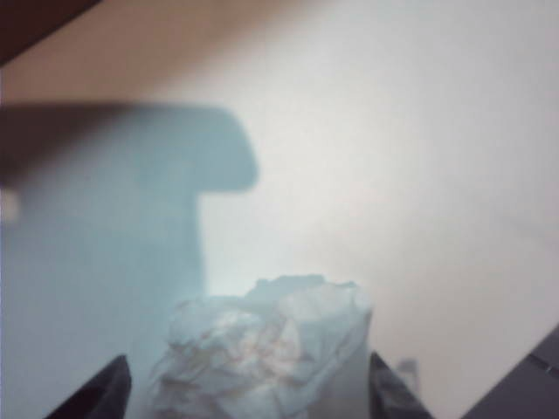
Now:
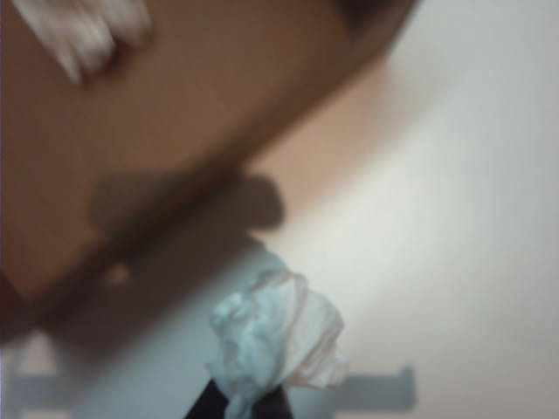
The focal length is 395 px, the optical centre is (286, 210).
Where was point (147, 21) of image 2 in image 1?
out of view
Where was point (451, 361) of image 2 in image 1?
[416, 271]
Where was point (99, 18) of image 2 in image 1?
out of view
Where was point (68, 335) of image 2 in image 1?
out of view
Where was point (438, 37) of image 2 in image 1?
out of view
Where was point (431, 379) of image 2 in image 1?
[392, 291]
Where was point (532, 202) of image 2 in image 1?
[532, 76]
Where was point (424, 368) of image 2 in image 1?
[384, 279]
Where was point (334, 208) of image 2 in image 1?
[285, 64]
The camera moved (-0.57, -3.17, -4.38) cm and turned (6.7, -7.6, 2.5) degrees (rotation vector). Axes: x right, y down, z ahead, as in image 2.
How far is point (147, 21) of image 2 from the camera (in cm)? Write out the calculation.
Same point in image 1: out of view, so can't triangulate
Depth ~ 17.0 cm
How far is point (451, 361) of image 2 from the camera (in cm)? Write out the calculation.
Same point in image 1: (416, 271)
Lens distortion: small
Without the rotation = (416, 271) rotated by (-6.7, 7.6, -2.5) degrees = (485, 317)
Shift in y = 317 - 361 = -44 px
Pixels from centre = 317 - 210 = 107 px
Depth = (focal length * move down - pixels from centre * move ahead) / shift = (395 * (-3.17) - 107 * (-4.38)) / (-44) = (-1252.15 - (-468.66)) / (-44) = -783.49 / (-44) = 17.8 cm
